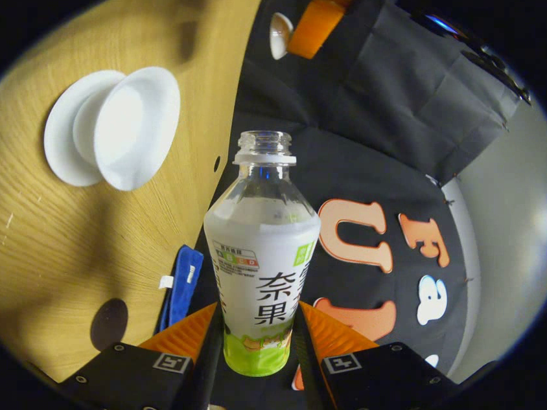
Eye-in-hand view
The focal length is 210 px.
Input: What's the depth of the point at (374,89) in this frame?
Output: Looks like 0.706 metres.
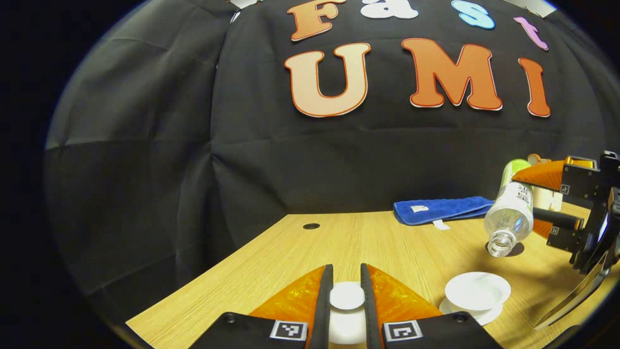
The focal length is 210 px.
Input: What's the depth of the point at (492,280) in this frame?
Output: Looks like 0.141 metres.
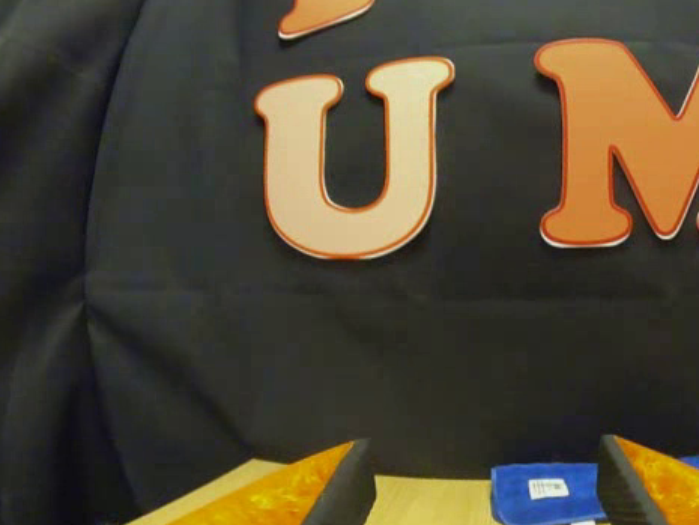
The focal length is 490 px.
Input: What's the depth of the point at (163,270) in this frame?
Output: Looks like 0.782 metres.
